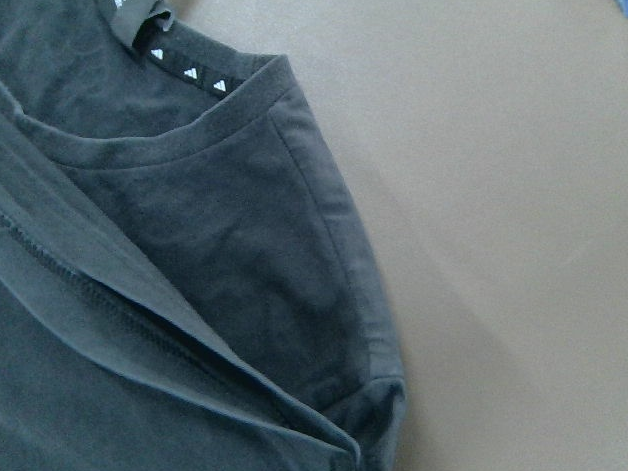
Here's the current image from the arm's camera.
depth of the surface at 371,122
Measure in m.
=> 0.212 meters
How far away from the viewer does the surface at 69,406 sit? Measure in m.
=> 0.202 meters
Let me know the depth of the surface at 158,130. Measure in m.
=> 0.225 meters
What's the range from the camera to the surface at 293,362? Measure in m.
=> 0.201 meters
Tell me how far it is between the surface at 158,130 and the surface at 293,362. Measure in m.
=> 0.128 meters
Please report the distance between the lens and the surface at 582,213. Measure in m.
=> 0.194 meters
